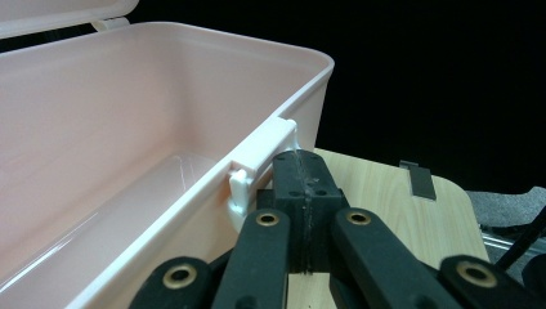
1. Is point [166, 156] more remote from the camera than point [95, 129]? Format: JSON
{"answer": true}
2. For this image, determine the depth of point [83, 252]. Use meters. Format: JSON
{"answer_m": 0.201}
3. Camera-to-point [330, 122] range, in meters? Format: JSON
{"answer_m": 1.004}
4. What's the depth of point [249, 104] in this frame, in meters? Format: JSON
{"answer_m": 0.245}
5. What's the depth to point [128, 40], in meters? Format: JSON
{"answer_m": 0.222}
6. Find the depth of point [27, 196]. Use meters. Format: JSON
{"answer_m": 0.188}
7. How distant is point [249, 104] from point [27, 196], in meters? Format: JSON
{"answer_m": 0.172}
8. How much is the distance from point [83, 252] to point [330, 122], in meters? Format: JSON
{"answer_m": 0.892}
